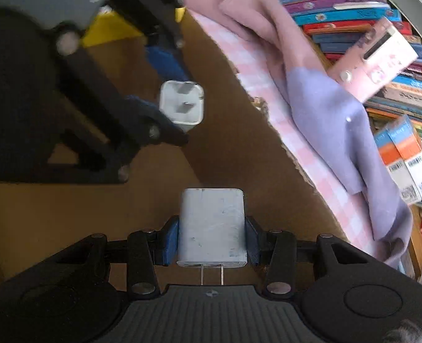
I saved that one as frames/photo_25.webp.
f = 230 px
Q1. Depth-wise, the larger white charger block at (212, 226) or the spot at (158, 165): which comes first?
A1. larger white charger block at (212, 226)

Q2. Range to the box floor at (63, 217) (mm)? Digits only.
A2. 163

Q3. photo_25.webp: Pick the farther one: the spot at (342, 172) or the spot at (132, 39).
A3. spot at (342, 172)

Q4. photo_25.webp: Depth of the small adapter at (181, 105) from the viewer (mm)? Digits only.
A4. 133

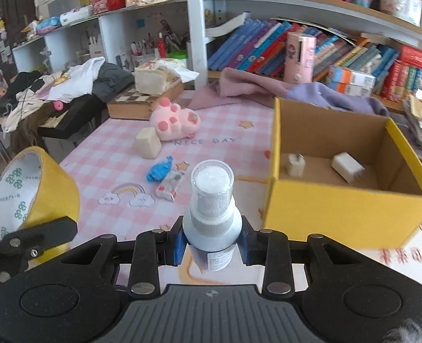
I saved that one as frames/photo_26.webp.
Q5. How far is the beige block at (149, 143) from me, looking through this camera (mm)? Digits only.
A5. 436

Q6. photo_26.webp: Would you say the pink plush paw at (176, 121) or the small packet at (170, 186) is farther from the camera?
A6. pink plush paw

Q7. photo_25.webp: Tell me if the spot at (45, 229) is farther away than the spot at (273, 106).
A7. no

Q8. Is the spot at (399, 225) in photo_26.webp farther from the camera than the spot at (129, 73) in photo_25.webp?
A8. yes

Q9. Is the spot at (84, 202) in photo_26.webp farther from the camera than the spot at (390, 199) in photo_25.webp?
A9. yes

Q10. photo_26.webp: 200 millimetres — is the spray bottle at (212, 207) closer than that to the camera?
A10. yes

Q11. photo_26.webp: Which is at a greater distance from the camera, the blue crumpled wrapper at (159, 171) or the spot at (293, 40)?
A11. spot at (293, 40)

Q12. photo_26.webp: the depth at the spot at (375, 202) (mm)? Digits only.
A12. 216

